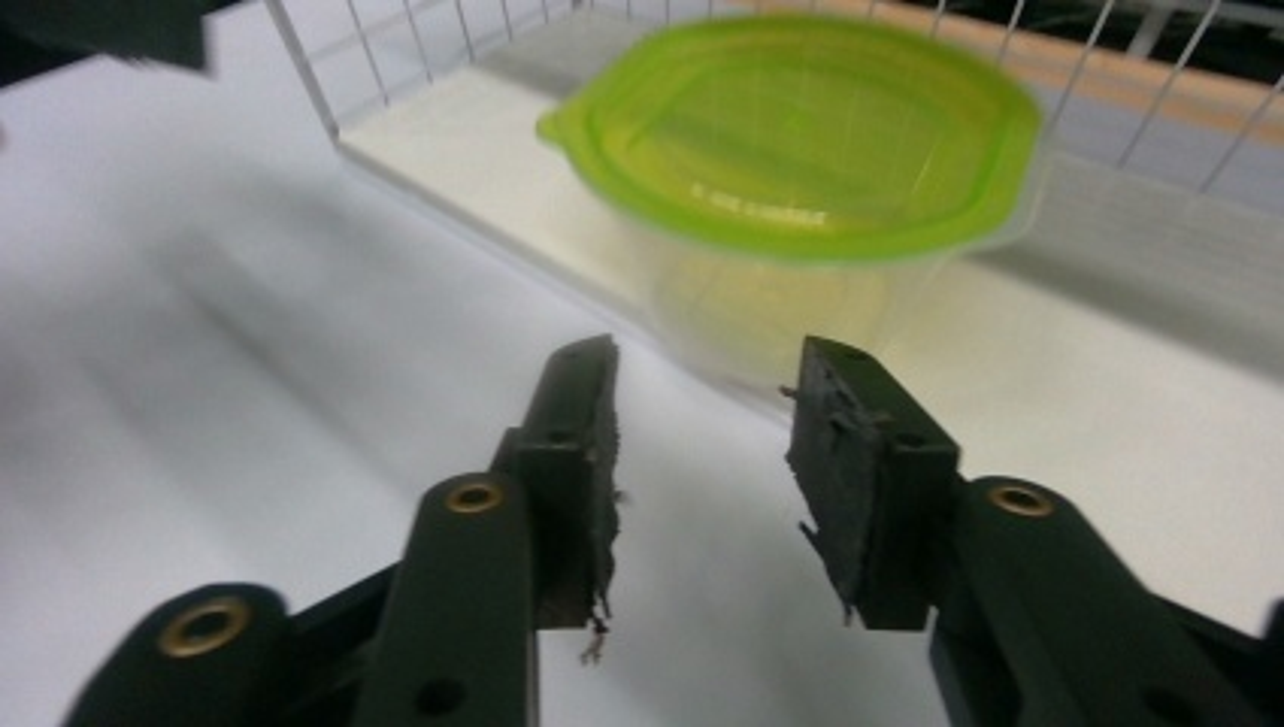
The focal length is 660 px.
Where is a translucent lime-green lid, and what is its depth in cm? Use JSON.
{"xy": [746, 128], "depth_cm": 17.5}
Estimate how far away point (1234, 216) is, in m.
0.212
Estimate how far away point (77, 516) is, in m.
0.181
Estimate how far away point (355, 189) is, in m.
0.276
